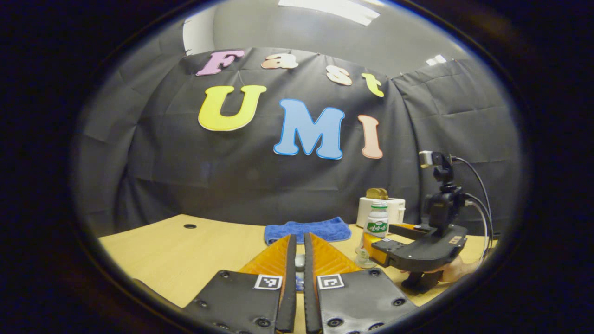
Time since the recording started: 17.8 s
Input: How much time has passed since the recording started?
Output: 17.8 s
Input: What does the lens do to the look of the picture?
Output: It gives a curved fisheye view with dark, black corners around a rounded image.
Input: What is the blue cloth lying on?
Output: The light wooden table
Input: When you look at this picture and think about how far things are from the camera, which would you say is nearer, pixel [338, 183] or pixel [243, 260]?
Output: Pixel [243, 260]
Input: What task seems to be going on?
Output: A second gripper on the right seems to be grasping or handling a small bottle with a green label.
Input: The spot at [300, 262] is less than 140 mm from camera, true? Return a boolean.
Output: True
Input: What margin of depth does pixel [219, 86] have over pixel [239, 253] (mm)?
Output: About 265 mm
